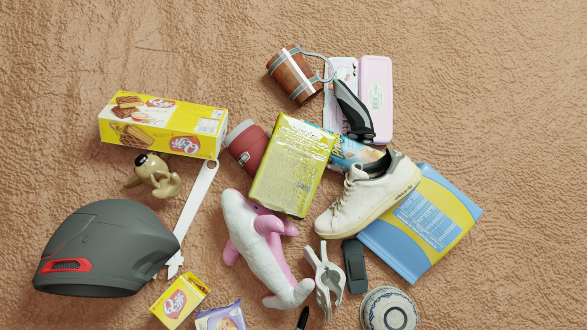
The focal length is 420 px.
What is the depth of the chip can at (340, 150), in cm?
88.2
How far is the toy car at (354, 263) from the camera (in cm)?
86.6
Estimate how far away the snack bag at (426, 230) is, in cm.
86.3
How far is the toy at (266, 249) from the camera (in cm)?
83.4
